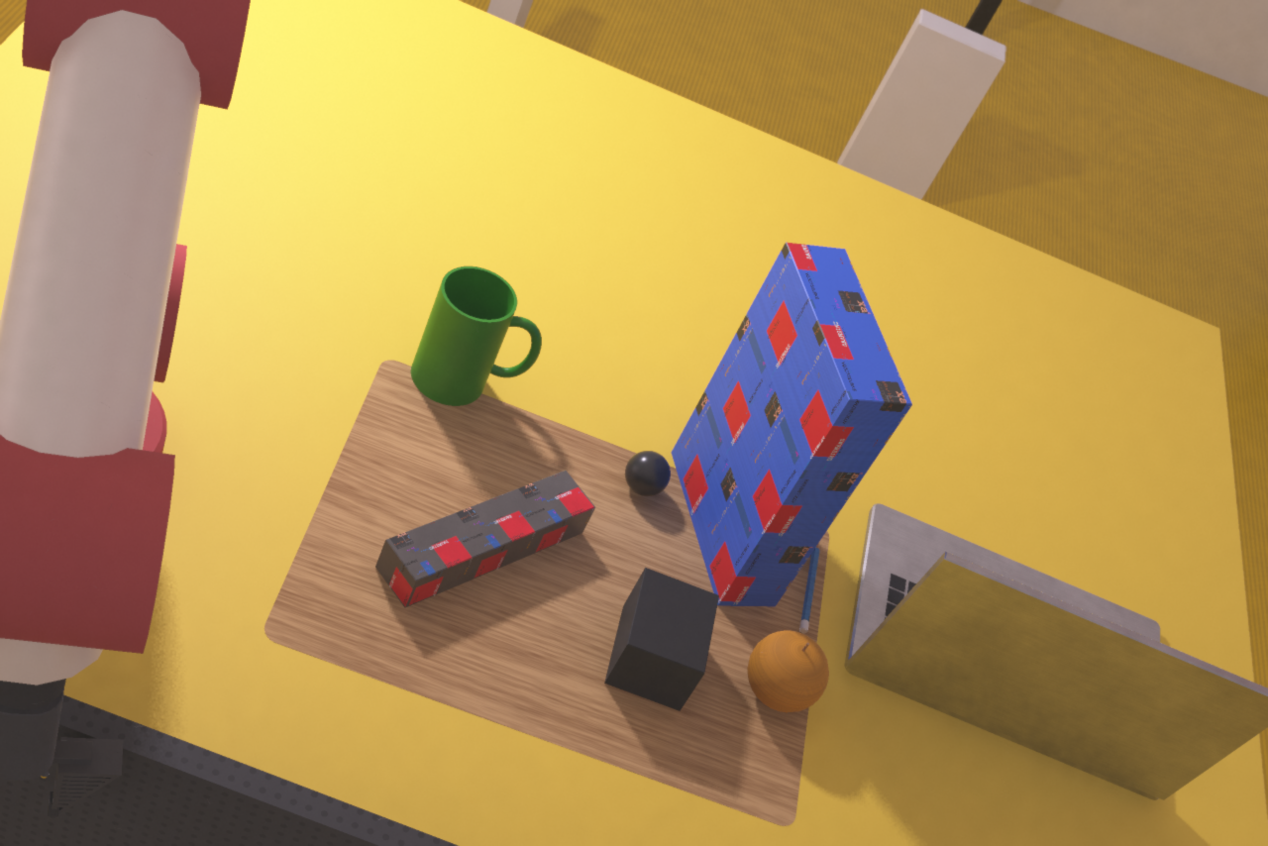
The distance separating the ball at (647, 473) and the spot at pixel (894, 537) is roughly 0.3 m.
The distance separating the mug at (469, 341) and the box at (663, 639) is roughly 0.3 m.
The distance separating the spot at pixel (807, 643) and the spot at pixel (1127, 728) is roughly 0.3 m.
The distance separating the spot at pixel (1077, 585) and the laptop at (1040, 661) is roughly 0.3 m.
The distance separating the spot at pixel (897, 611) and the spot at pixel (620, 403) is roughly 0.4 m.
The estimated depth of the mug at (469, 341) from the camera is 1.5 m.
